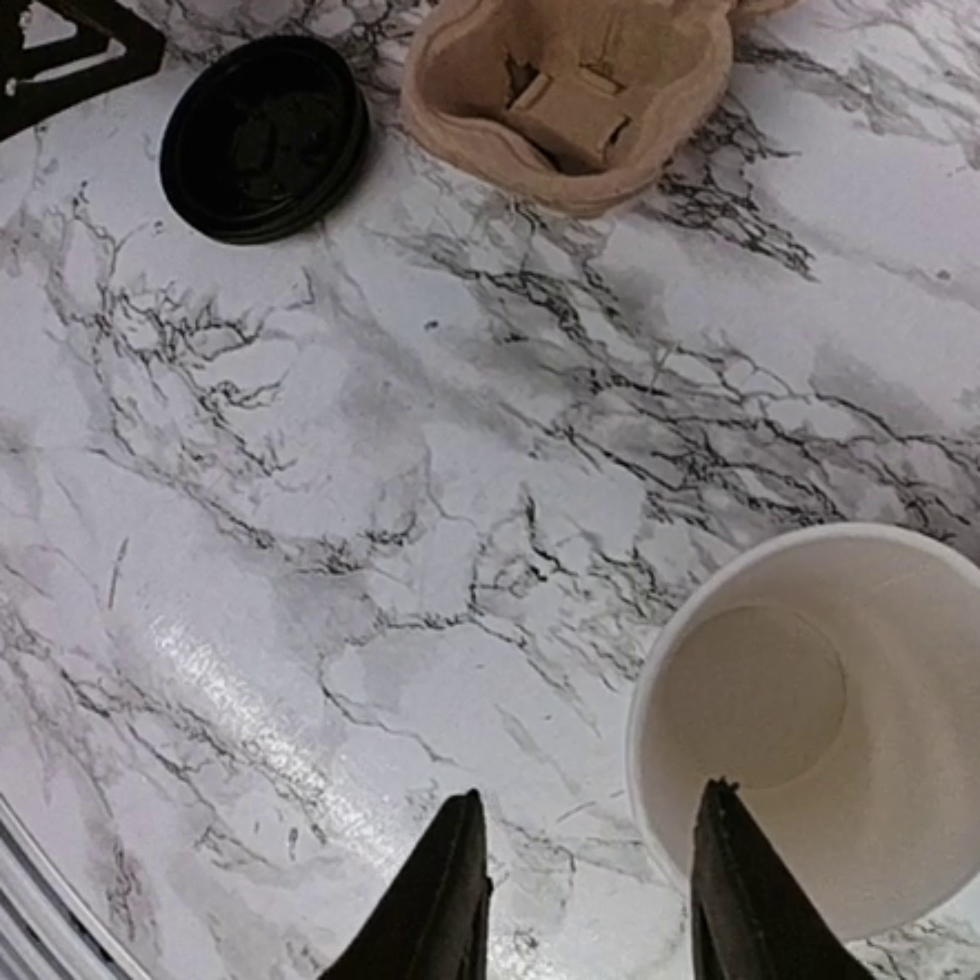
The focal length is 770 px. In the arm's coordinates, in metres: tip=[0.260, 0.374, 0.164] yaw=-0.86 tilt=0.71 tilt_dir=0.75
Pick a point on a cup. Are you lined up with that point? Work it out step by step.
Cup: pixel (850, 674)
Spot straight below the gripper: (605, 715)
Error right in the image ~ 0.081 m
Error up in the image ~ 0.010 m
Image right, in the arm's axes = (cos(yaw), sin(yaw)) = (cos(-0.86), sin(-0.86)) = (0.652, -0.758)
Image up, in the arm's axes = (-sin(yaw), cos(yaw)) = (0.758, 0.652)
Move = error right * image right + error up * image up = 0.081 * (0.652, -0.758) + 0.010 * (0.758, 0.652) = (0.060, -0.055) m
Target = tip + move = (0.260, 0.374) + (0.060, -0.055) = (0.320, 0.319) m
Length of the move = sqrt(0.060**2 + (-0.055)**2) = 0.081 m
Lined up (within 0.02 m)? 0.081 >= 0.02, so no
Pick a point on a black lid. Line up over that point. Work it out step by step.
Black lid: pixel (267, 134)
Spot straight below the gripper: (605, 715)
Error right in the image ~ -0.134 m
Error up in the image ~ 0.224 m
Image right, in the arm's axes = (cos(yaw), sin(yaw)) = (cos(-0.86), sin(-0.86)) = (0.652, -0.758)
Image up, in the arm's axes = (-sin(yaw), cos(yaw)) = (0.758, 0.652)
Move = error right * image right + error up * image up = -0.134 * (0.652, -0.758) + 0.224 * (0.758, 0.652) = (0.082, 0.248) m
Target = tip + move = (0.260, 0.374) + (0.082, 0.248) = (0.342, 0.622) m
Length of the move = sqrt(0.082**2 + 0.248**2) = 0.261 m
Already lined up (within 0.02 m)? 0.261 >= 0.02, so no
